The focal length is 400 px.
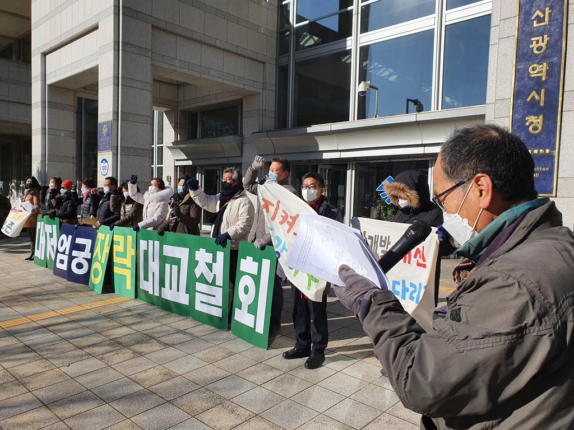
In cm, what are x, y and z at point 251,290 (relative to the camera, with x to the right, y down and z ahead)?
(-39, 85, 451)

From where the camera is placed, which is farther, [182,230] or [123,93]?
[123,93]

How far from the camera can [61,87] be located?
45.0 feet

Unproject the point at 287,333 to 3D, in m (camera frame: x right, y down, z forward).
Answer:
(0.00, 1.45, 4.91)

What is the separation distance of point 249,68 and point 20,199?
24.9 feet

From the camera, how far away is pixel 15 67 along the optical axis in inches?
718

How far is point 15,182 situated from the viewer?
26.5 metres

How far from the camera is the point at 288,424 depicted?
297 centimetres

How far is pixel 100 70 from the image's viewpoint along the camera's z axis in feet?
35.4

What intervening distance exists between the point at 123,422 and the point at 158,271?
289 centimetres

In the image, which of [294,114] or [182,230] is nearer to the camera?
[182,230]

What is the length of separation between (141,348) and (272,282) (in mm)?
1581

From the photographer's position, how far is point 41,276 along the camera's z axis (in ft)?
25.0

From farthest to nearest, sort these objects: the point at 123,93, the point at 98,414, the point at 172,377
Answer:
the point at 123,93, the point at 172,377, the point at 98,414

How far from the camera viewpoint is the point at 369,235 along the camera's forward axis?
4918 mm

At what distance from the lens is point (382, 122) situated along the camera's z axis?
1023 cm

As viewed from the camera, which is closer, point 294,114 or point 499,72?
point 499,72

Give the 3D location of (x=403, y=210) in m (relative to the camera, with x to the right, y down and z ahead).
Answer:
(1.33, -0.05, 4.62)

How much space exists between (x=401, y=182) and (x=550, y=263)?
11.2ft

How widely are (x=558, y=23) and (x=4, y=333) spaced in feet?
30.3

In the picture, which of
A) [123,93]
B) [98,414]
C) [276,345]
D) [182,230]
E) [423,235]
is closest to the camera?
[423,235]

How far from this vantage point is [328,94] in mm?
12547

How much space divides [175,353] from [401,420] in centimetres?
233
